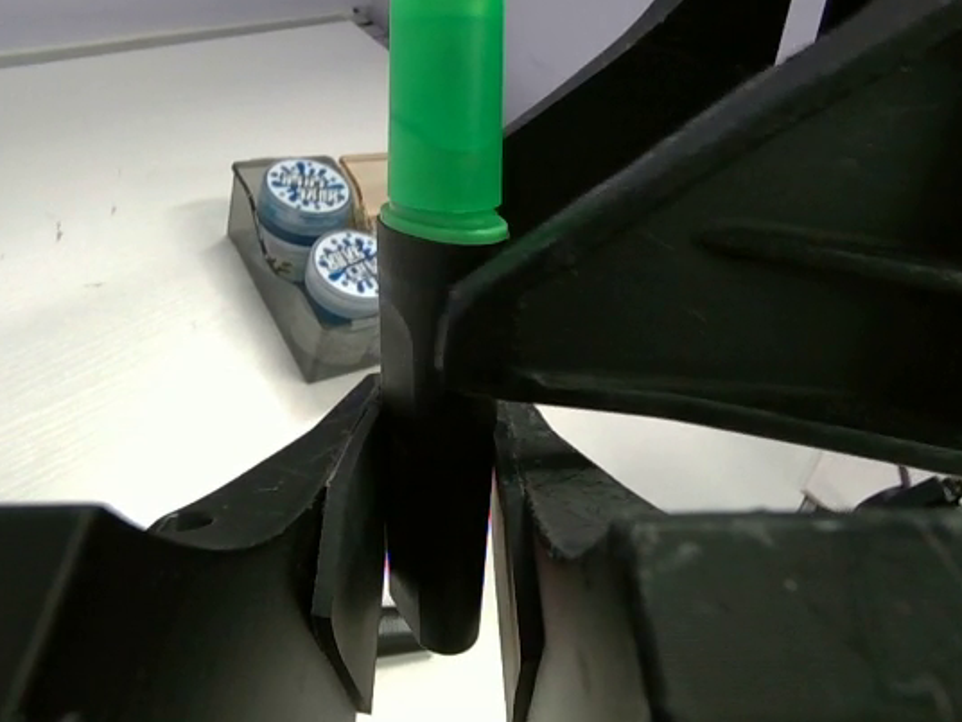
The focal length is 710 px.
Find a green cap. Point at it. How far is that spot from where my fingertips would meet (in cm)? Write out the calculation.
Where the fingertips would meet: at (440, 388), depth ~ 14.9 cm
Green cap: at (446, 149), depth ~ 9.3 cm
Forward = object depth - fingertip depth = 9.3 - 14.9 = -5.6 cm
Right of the fingertips ~ 0.3 cm
Down from the fingertips ~ -3.8 cm
Total distance = sqrt(forward**2 + right**2 + down**2) = sqrt((-5.6)**2 + 0.3**2 + (-3.8)**2) = 6.8 cm
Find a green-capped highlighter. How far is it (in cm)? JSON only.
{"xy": [440, 225], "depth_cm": 9.6}
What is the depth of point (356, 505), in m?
0.101
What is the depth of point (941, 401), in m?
0.093
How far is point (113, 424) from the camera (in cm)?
40.5
